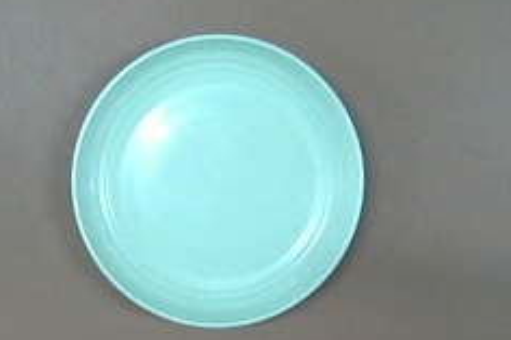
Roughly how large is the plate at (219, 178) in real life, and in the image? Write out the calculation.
Real span ≈ 19.9 cm
Opposite edges: (218, 35), (218, 328)
Apparent span = 328 − 35 = 293 px
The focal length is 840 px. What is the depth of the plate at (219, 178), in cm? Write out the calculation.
Distance = focal length × real span ÷ apparent span = 840 × 19.9 ÷ 293 = 57.1 cm
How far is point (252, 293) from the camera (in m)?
0.595
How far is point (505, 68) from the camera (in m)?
0.576
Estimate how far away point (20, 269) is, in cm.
61.1
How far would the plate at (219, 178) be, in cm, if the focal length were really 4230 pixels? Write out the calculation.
Distance = focal length × real span ÷ apparent span = 4230 × 19.9 ÷ 293 = 287.3 cm
